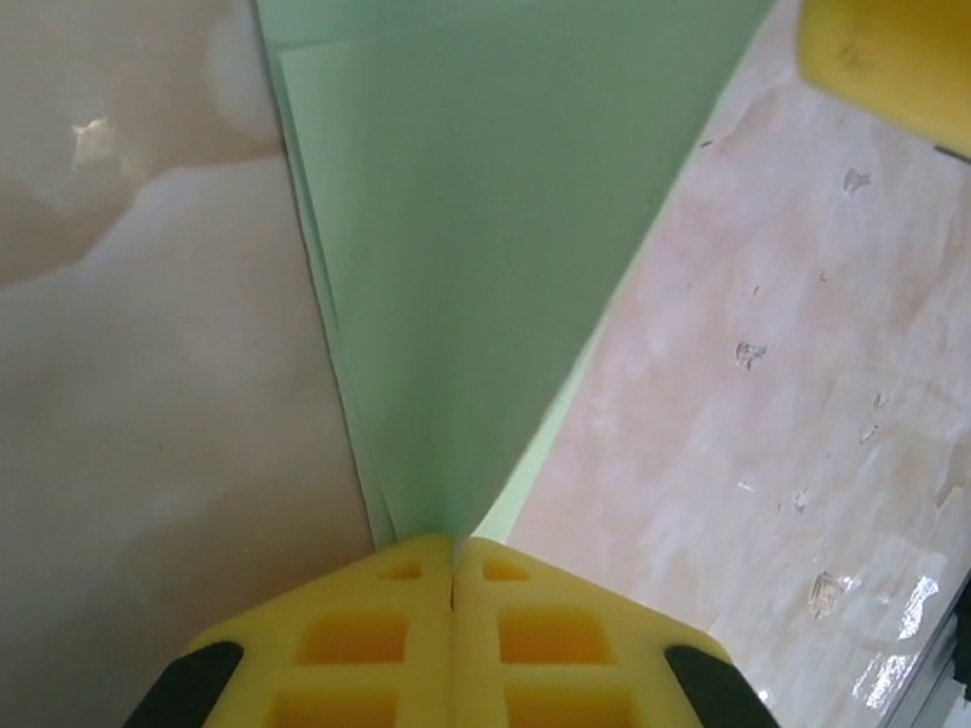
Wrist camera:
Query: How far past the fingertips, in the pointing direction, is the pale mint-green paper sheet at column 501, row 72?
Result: It's 2.1cm.
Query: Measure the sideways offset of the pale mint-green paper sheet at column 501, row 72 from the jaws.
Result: Best guess: 0.5cm right.
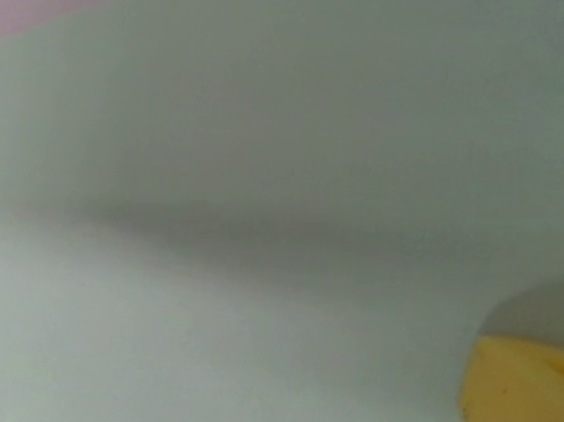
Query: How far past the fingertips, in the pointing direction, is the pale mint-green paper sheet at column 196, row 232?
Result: It's 1.8cm.
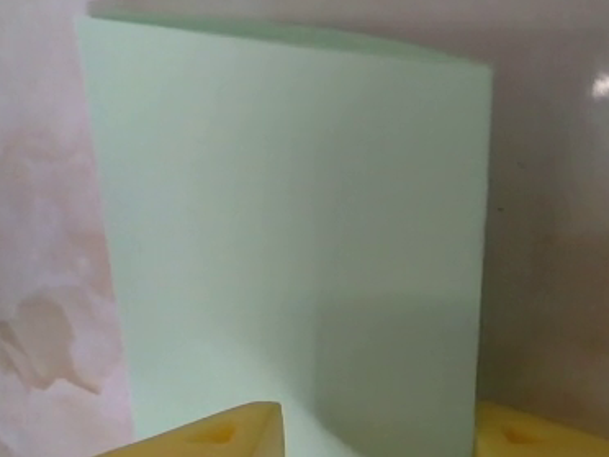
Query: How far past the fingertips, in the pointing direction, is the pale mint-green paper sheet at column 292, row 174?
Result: It's 2.2cm.
